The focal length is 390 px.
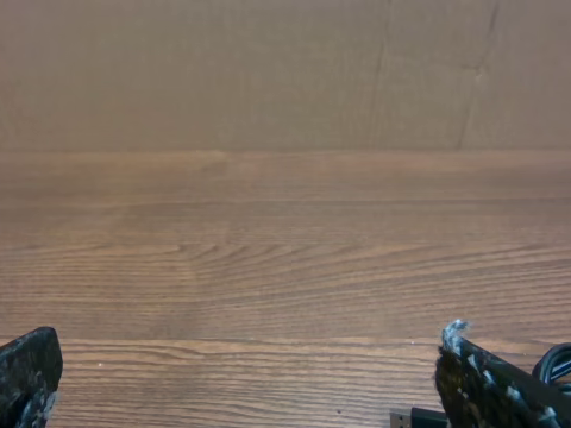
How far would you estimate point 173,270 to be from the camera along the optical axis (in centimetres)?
35.8

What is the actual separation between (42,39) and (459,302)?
23.67 inches

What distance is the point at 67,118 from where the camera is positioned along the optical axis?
56.4cm

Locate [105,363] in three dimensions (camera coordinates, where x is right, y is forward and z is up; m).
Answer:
(-0.130, 0.269, -0.108)

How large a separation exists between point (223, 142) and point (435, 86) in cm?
32.5

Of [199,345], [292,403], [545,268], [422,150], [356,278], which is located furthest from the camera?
[422,150]

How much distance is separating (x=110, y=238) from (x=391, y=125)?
43.6 centimetres

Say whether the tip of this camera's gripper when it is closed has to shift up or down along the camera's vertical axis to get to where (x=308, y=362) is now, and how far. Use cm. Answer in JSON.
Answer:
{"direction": "down", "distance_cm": 7.3}

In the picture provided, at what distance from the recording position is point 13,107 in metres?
0.551

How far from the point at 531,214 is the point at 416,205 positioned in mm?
126

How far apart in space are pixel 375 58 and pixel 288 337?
1.383ft

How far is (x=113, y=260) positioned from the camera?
36.6 centimetres

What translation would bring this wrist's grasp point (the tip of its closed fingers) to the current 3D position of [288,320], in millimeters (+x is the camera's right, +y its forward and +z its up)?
(11, 217, -52)

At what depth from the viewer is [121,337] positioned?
0.290 meters

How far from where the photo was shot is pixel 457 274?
1.209 feet

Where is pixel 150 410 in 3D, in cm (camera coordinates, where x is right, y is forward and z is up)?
(-8.7, 24.2, -12.7)

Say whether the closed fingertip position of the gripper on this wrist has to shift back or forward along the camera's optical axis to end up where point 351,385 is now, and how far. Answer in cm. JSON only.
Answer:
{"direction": "forward", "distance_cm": 17.1}

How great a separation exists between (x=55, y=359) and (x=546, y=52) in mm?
685

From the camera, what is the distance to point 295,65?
1.801 ft

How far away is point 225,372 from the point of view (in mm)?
269

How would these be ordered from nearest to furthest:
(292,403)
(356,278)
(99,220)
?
(292,403)
(356,278)
(99,220)

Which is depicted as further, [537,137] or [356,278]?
[537,137]

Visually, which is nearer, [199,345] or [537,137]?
[199,345]

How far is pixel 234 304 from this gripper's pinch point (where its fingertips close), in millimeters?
235

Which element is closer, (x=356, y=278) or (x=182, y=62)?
(x=356, y=278)

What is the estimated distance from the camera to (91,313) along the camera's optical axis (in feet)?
1.012

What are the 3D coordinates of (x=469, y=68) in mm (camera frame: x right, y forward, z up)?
(260, 568, 207)
